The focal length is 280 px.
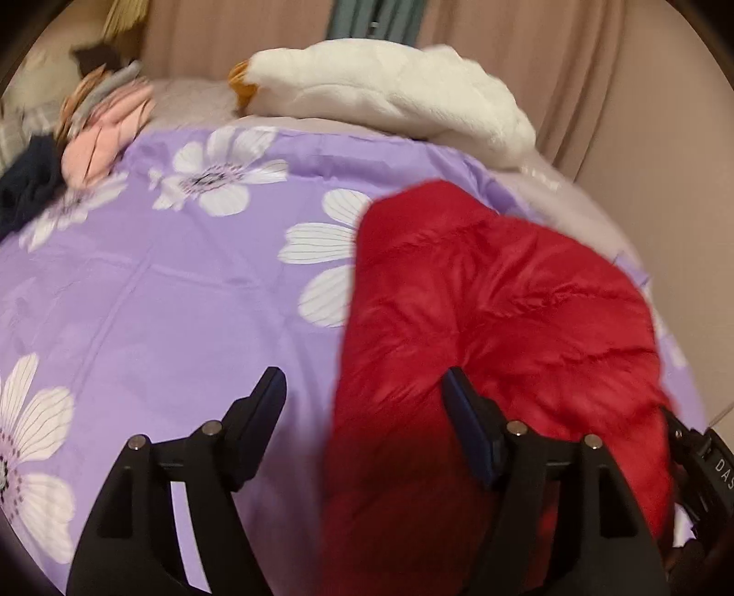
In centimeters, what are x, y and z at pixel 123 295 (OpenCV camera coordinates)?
(-20.7, -0.6, 17.4)

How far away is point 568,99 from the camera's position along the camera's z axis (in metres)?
0.786

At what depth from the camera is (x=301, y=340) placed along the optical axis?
0.616 feet

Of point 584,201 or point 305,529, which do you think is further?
point 584,201

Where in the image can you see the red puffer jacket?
(496, 330)

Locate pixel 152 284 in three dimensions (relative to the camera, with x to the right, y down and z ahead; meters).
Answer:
(-0.183, -0.016, 0.190)

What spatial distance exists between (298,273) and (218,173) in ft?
0.817

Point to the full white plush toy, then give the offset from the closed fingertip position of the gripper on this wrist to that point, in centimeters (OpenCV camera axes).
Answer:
(390, 92), offset (3.4, -35.2, 21.2)

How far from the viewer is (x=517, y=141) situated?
0.379m

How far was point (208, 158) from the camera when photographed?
342 millimetres

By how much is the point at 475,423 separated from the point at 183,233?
0.294 metres

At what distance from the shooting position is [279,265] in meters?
0.236

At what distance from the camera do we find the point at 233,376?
0.157m

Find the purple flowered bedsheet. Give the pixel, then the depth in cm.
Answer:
(183, 284), 19.8 cm

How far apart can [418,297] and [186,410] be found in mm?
147

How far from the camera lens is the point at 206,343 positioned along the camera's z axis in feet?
0.552

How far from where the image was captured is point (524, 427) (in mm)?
72

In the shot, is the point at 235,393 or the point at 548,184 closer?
the point at 235,393

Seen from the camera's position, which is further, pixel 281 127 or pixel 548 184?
pixel 548 184

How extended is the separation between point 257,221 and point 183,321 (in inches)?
5.61
